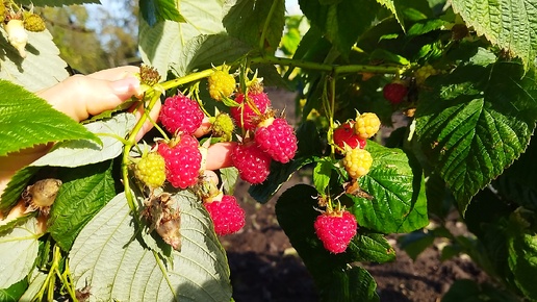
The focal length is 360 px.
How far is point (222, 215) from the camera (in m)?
0.183
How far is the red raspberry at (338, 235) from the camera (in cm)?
18.6
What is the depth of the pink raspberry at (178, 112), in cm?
17.1
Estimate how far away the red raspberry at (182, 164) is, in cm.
16.2
